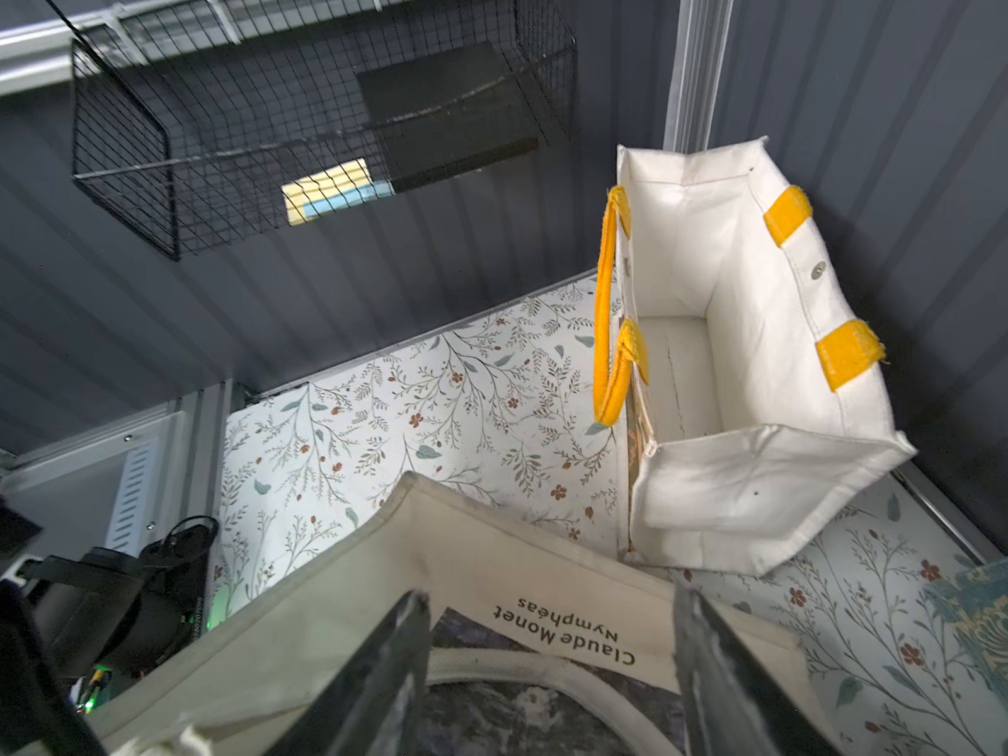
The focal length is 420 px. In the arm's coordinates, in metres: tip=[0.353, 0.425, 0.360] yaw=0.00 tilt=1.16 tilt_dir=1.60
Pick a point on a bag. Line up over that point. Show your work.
Bag: at (777, 397)
Spot straight below the gripper: (584, 713)
Gap right in the picture ≈ 0.167 m
Gap up in the picture ≈ 0.187 m
Picture right, in the arm's axes = (cos(yaw), sin(yaw)) = (cos(0.00), sin(0.00)) = (1.000, 0.000)
Picture up, in the arm's axes = (-sin(yaw), cos(yaw)) = (0.000, 1.000)
Move = gap right * picture right + gap up * picture up = 0.167 * (1.000, 0.000) + 0.187 * (0.000, 1.000) = (0.167, 0.187) m
Target = tip + move = (0.353, 0.425) + (0.167, 0.187) = (0.520, 0.612) m
Length of the move = sqrt(0.167^2 + 0.187^2) = 0.251 m
Already lined up (within 0.02 m)? 0.251 >= 0.02, so no
